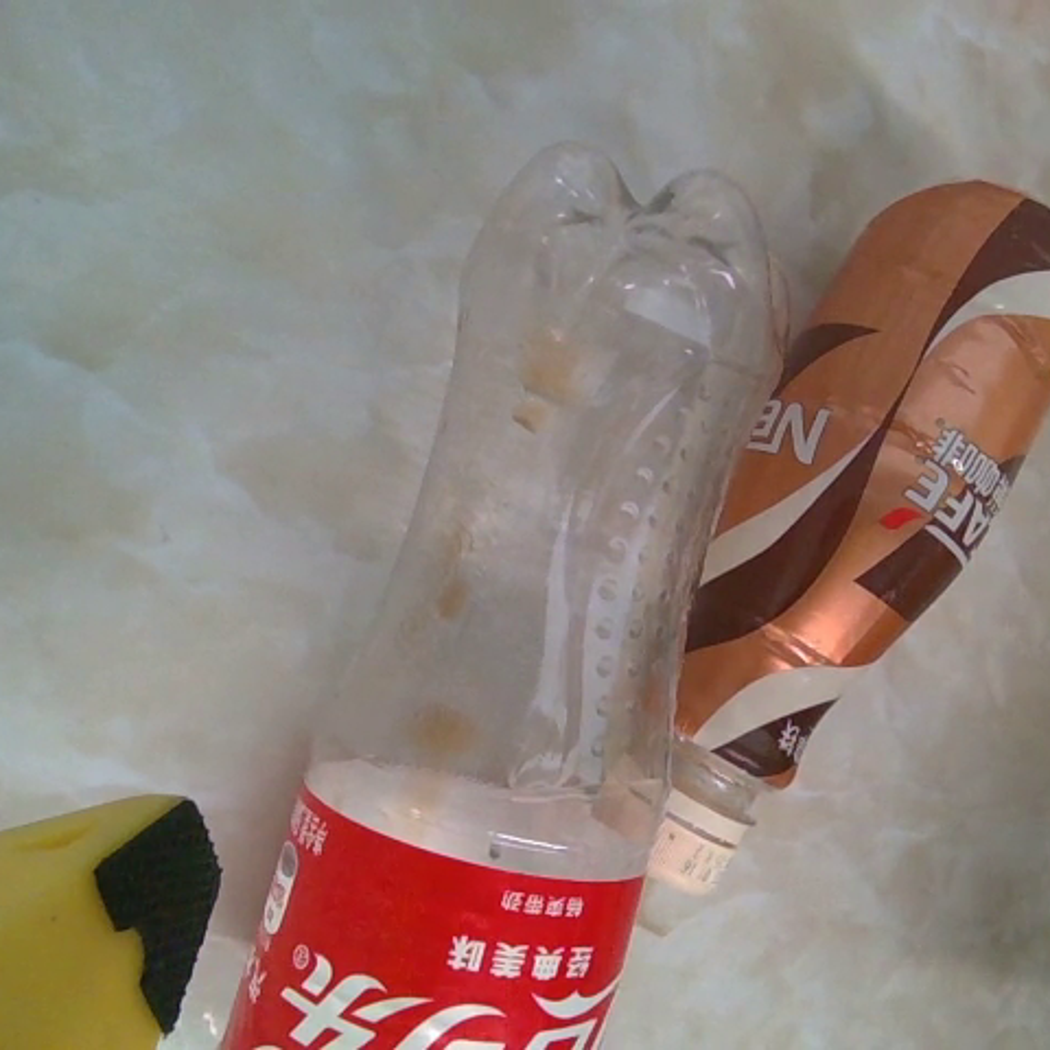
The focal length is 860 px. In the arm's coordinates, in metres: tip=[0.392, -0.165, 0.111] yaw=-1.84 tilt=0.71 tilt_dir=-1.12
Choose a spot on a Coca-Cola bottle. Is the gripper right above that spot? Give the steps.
Coca-Cola bottle: at (453, 897)
Spot straight below the gripper: (488, 762)
Error right in the picture ≈ -0.006 m
Error up in the picture ≈ -0.018 m
Picture right, in the arm's axes = (cos(yaw), sin(yaw)) = (cos(-1.84), sin(-1.84)) = (-0.266, -0.964)
Picture up, in the arm's axes = (-sin(yaw), cos(yaw)) = (0.964, -0.266)
Move = error right · picture right + error up · picture up = -0.006 · (-0.266, -0.964) + (-0.018) · (0.964, -0.266) = (-0.016, 0.011) m
Target = tip + move = (0.392, -0.165) + (-0.016, 0.011) = (0.376, -0.154) m
Distance to move = √((-0.016)² + 0.011²) = 0.019 m
Lined up (within 0.02 m)? 0.019 < 0.02, so yes
